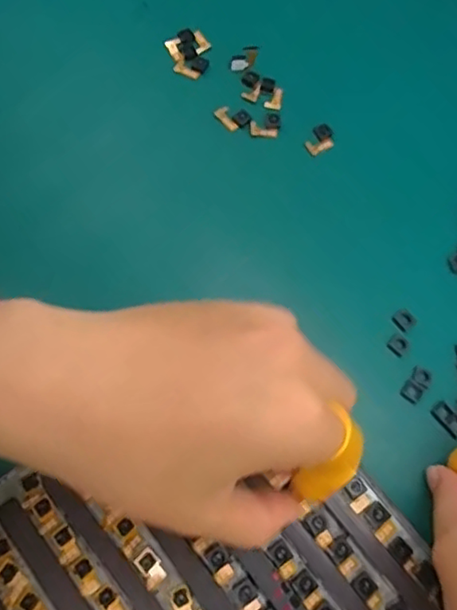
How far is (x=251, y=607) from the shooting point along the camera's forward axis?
0.273 m

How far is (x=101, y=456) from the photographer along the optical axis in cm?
18.7

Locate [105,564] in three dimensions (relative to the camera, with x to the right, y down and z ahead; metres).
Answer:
(-0.053, 0.110, 0.274)

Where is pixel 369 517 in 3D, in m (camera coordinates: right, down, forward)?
(0.063, 0.094, 0.289)

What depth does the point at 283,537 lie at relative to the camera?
283 millimetres

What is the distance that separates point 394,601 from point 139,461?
0.155m

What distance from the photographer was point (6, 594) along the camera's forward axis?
0.267 metres

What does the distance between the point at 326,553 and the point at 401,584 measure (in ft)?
0.114

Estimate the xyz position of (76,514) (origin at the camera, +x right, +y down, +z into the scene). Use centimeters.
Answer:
(-6.8, 9.1, 27.9)

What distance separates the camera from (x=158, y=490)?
195mm

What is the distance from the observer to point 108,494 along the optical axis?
0.195 m

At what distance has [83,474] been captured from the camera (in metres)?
0.190

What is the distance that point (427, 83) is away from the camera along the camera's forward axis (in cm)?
37.6

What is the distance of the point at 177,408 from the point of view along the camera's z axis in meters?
0.186
